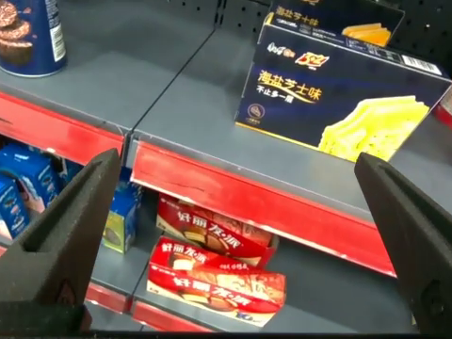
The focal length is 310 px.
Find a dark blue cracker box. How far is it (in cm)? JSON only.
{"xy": [22, 163], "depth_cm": 59.2}
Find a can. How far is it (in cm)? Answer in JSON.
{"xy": [22, 20], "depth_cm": 27.8}
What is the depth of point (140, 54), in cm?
39.4
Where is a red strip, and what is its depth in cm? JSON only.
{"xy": [161, 320], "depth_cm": 60.7}
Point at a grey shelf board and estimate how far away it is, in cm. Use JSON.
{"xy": [132, 41], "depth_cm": 41.1}
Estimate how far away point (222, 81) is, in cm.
39.2
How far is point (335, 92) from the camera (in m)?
0.289
